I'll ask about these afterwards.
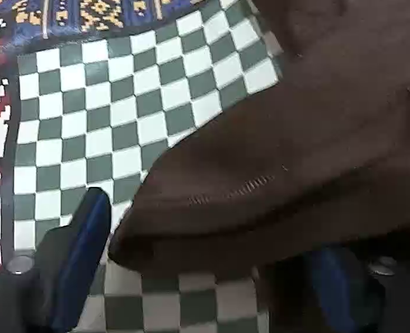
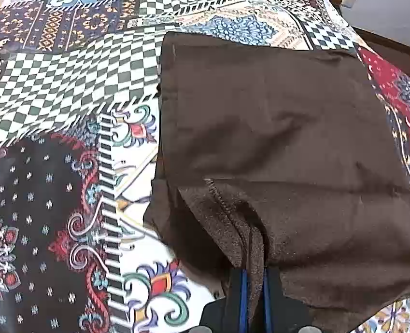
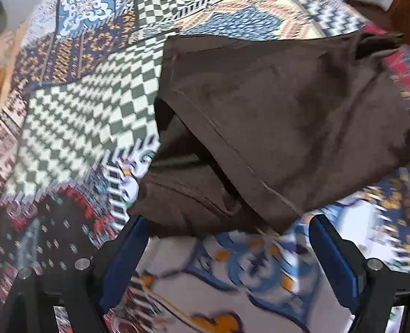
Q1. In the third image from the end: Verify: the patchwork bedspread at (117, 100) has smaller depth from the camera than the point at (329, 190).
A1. No

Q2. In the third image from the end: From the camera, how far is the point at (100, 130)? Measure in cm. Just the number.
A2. 18.2

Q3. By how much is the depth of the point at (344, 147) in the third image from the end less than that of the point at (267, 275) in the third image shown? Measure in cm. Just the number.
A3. 3.1

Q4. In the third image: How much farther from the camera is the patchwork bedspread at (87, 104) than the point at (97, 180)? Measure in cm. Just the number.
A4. 8.2

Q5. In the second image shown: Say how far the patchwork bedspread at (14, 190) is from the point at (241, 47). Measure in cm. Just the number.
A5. 27.6

